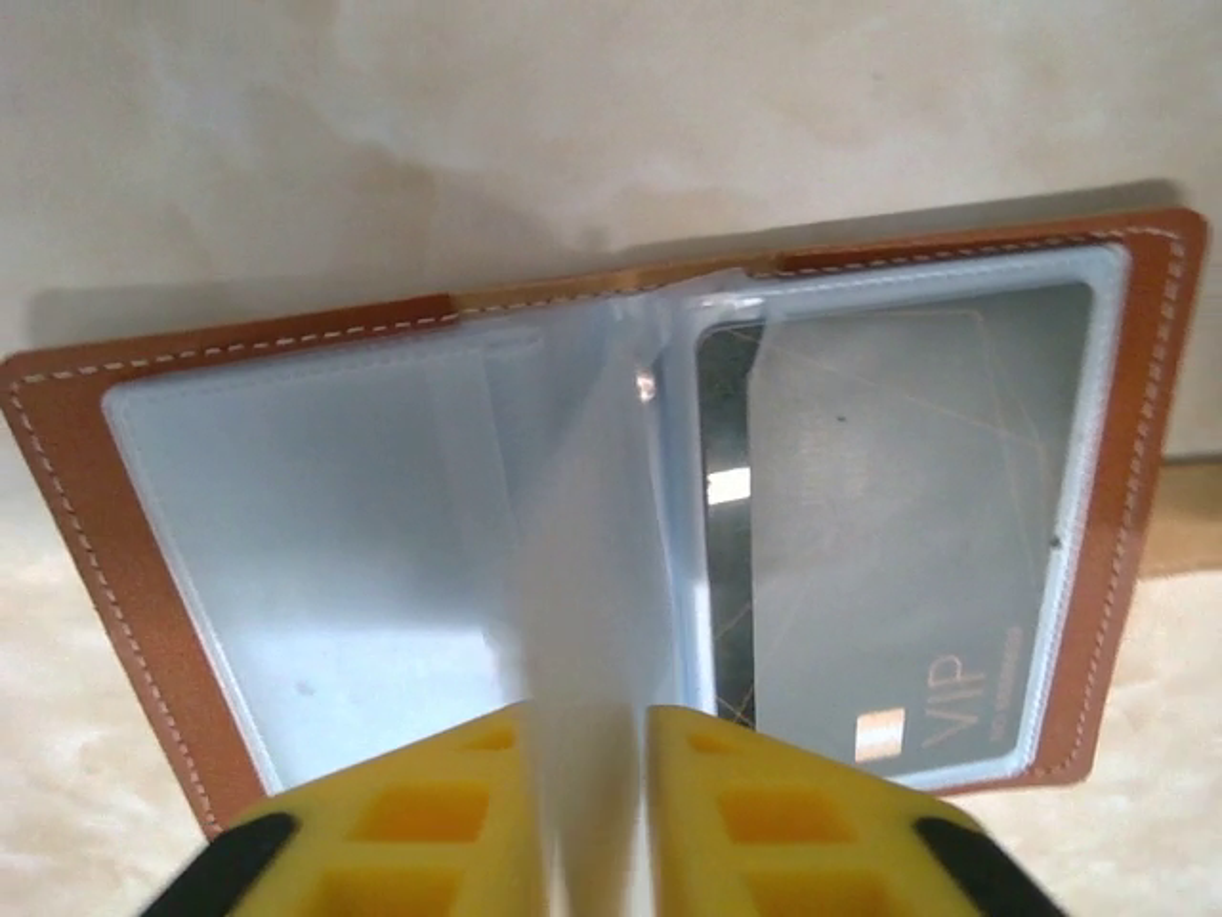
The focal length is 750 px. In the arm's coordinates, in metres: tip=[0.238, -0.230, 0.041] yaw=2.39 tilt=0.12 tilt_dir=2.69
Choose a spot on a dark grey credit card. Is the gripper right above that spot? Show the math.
Dark grey credit card: at (900, 516)
Going straight down, the gripper lands at: (583, 594)
Gap right in the picture ~ 0.045 m
Gap up in the picture ~ 0.020 m
Picture right, in the arm's axes = (cos(yaw), sin(yaw)) = (cos(2.39), sin(2.39)) = (-0.731, 0.683)
Picture up, in the arm's axes = (-sin(yaw), cos(yaw)) = (-0.683, -0.731)
Move = gap right * picture right + gap up * picture up = 0.045 * (-0.731, 0.683) + 0.020 * (-0.683, -0.731) = (-0.047, 0.016) m
New position = tip + move = (0.238, -0.230) + (-0.047, 0.016) = (0.191, -0.214) m
Distance to move = sqrt((-0.047)**2 + 0.016**2) = 0.050 m
Lined up (within 0.02 m)? 0.050 >= 0.02, so no
